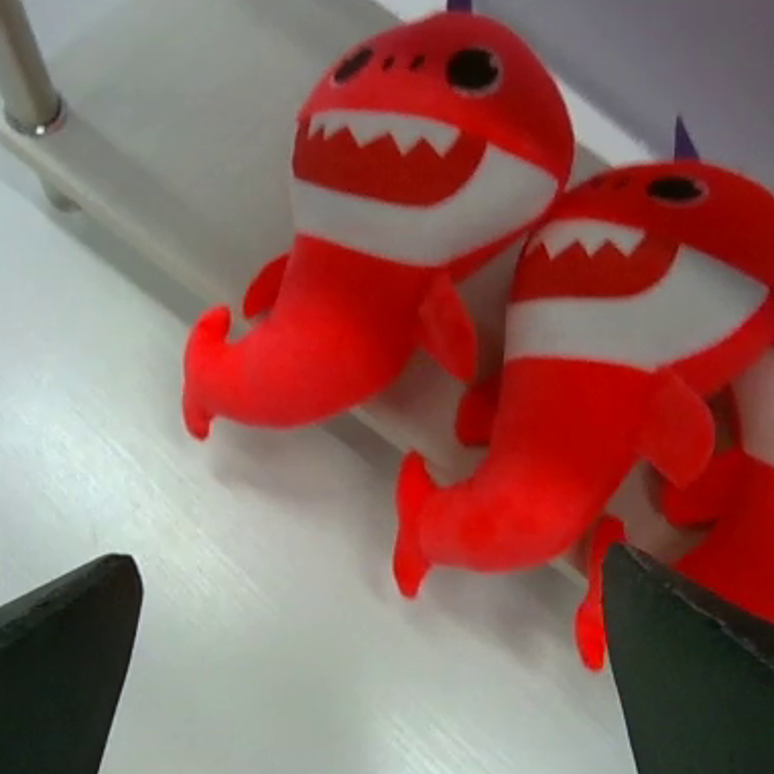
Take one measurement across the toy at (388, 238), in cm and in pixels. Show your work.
Actual size ≈ 17.6 cm
Opposite edges: (297, 425), (495, 22)
Size in the image = √((495 - 297)² + (425 - 22)²) = 449 px
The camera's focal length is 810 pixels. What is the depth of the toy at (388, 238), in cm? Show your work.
Depth = focal length · actual size / size in the image = 810 · 17.6 / 449 = 31.8 cm
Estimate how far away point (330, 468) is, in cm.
42.6
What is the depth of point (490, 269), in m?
0.354
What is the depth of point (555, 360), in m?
0.303
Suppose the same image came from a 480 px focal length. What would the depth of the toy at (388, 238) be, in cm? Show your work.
Depth = focal length · actual size / size in the image = 480 · 17.6 / 449 = 18.8 cm
